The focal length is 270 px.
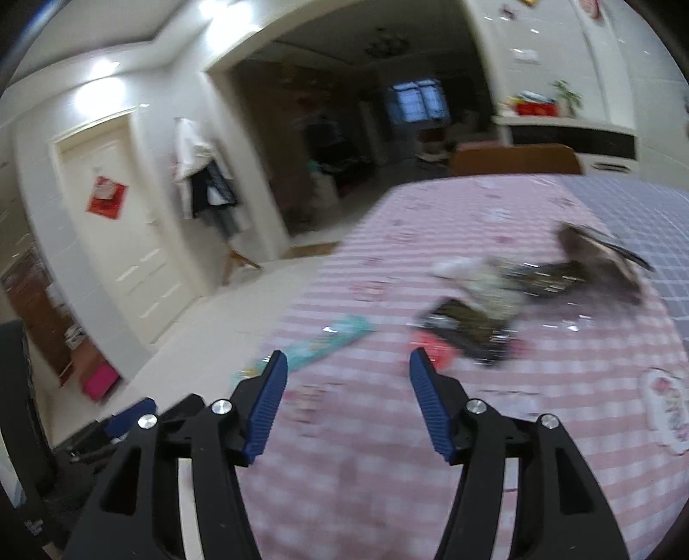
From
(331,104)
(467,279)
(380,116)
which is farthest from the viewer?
(380,116)

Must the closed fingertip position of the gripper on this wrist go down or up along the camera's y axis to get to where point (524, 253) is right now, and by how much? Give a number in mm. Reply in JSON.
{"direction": "up", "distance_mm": 84}

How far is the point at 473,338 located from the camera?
213 mm

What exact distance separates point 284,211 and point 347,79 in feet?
13.37

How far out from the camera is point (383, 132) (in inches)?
195.42

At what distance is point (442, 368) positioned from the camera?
0.678ft

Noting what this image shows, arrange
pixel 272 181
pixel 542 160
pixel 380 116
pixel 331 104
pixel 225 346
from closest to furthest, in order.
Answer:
1. pixel 542 160
2. pixel 225 346
3. pixel 272 181
4. pixel 331 104
5. pixel 380 116

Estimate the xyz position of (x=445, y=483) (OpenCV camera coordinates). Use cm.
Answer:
(6.3, 12.5, 12.8)

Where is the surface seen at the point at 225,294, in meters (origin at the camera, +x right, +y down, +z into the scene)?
(-1.128, 0.053, 2.274)

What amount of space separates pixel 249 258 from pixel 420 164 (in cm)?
266.3

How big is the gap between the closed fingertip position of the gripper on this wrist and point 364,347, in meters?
0.13

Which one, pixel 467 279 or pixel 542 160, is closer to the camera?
pixel 467 279

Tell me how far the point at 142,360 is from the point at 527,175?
2624 mm

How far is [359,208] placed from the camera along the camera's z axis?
3.25 meters

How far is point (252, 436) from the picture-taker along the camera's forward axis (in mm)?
74

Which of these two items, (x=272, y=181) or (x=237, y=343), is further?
(x=272, y=181)

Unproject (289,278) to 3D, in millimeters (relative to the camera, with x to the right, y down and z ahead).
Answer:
(-472, -80, 2121)

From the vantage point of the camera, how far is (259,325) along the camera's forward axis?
168.0cm

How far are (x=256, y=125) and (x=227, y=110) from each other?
0.86 m

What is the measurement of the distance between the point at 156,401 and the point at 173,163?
204.2 centimetres

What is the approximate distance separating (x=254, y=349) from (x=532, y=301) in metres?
1.50

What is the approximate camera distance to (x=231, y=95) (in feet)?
6.02

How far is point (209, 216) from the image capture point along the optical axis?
6.372 ft

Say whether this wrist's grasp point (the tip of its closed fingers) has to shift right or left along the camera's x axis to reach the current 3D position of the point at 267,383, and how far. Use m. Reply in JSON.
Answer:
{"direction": "left", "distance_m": 0.033}

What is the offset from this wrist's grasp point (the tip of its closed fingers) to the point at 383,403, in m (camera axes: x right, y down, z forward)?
(0.027, 0.055, 0.067)

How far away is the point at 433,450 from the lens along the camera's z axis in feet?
0.49

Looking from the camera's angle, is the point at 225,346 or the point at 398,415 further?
the point at 225,346
